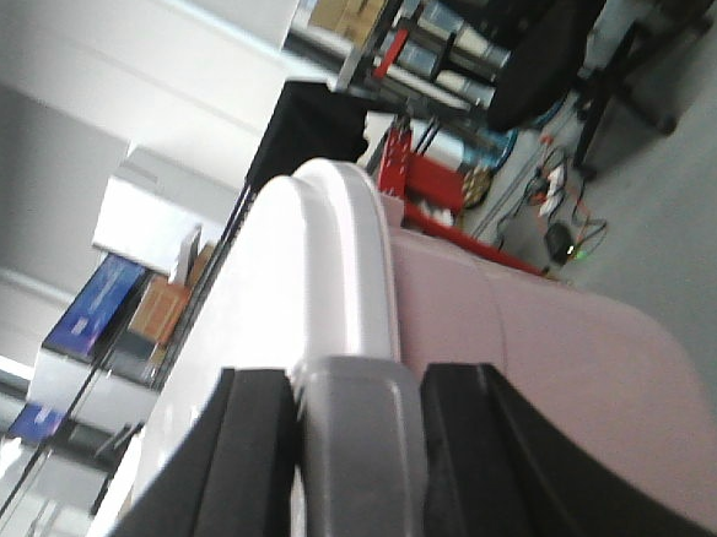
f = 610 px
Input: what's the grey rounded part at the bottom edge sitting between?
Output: two black gripper fingers
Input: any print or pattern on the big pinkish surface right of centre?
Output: No, it looks plain, with no visible print or pattern.
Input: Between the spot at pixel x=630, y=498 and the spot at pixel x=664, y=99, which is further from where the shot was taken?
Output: The spot at pixel x=664, y=99.
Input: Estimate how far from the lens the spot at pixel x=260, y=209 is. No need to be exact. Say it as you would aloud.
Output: Ten inches.
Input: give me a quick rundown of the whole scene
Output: Tilted wrist-cam view of an indoor workspace, with the gripper's black fingers and grey middle part at the bottom. A large white curved surface and a pale pinkish one fill much of the foreground. Behind them is a blurry background with boxes, red items, dark chair-like shapes and a grey floor.
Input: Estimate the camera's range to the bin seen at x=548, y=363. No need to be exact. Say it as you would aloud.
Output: Ten inches.
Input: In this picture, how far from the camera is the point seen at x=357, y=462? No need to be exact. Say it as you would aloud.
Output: Four inches.
